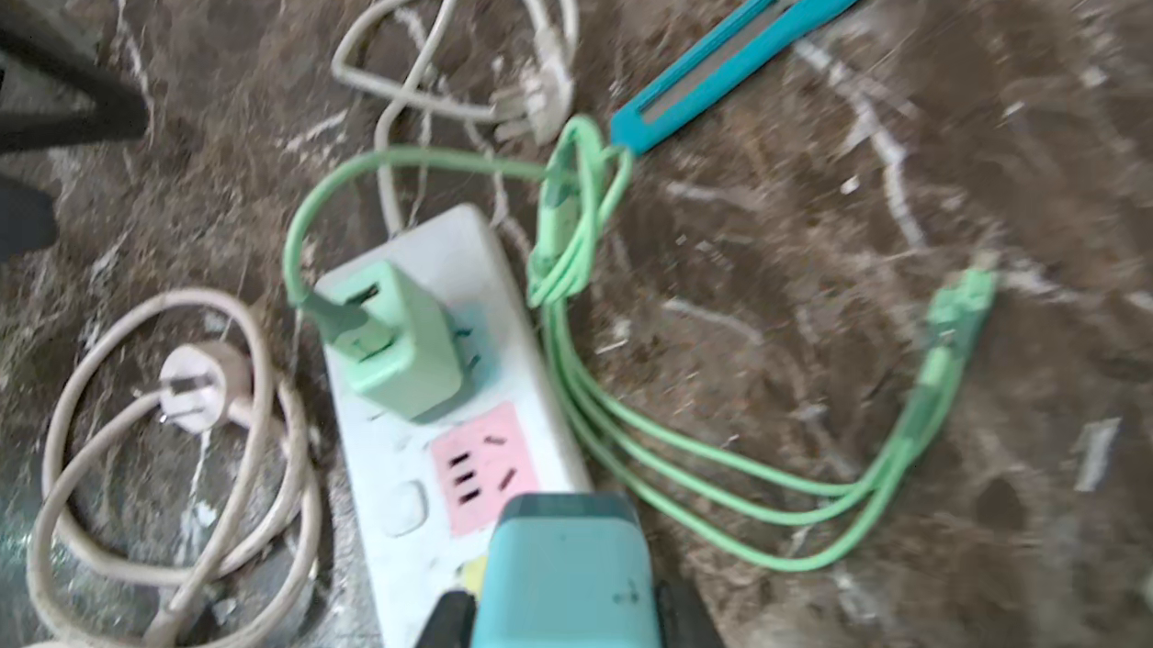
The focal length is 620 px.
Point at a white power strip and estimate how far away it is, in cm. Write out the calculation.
Position in the image: (435, 474)
Endpoints: (345, 458), (562, 415)
Size in the image = √((562 - 345)² + (458 - 415)²) = 221 px
Real size ≈ 8.3 cm
Distance = focal length · real size / size in the image = 620 · 8.3 / 221 = 23.3 cm
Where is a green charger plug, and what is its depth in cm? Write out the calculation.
Position in the image: (386, 326)
Endpoints: (352, 275), (433, 408)
Size in the image = √((433 - 352)² + (408 - 275)²) = 156 px
Real size ≈ 5.0 cm
Distance = focal length · real size / size in the image = 620 · 5.0 / 156 = 19.9 cm
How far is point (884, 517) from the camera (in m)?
0.209
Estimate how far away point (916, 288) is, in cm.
23.6
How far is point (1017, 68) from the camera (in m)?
0.263
